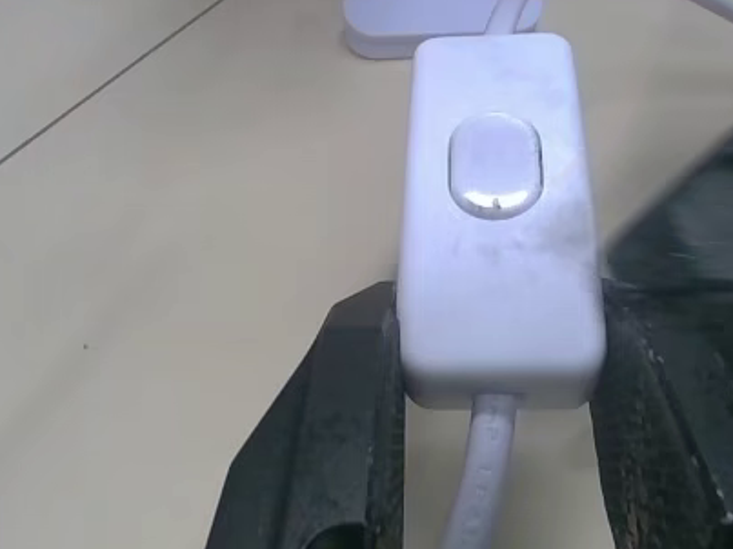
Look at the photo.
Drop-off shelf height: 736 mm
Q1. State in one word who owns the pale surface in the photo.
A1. Unknown

Q2. Please report the distance between the lens and pixel (324, 389). No need to be exact.
A2. The picture puts pixel (324, 389) at a depth of 3 inches.

Q3. Of the two, pixel (704, 469) and pixel (526, 62), which one is farther back?
A3. Of pixel (704, 469) and pixel (526, 62), the one with the larger depth is pixel (526, 62).

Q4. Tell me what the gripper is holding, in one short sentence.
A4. The gripper is holding a white inline switch with a cord.

Q5. Need depth of the switch at (497, 208) from the camera. No need to be exact.
A5. In this image, the depth of the switch at (497, 208) is roughly 3 inches.

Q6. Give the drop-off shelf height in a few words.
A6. 736 mm

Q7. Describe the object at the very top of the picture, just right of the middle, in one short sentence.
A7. It is a white object with rounded corners, partly cut off by the top edge.

